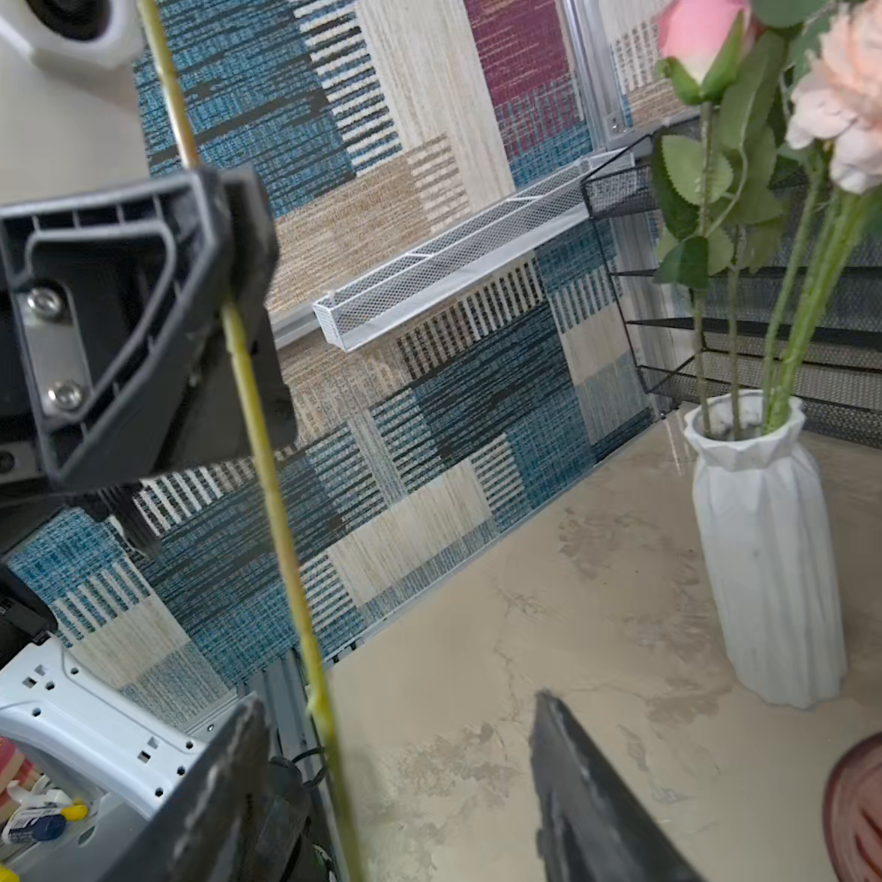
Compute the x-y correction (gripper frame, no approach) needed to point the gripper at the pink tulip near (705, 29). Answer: 16.9 centimetres to the right and 15.2 centimetres up
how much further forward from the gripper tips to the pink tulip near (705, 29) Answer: about 27.4 centimetres
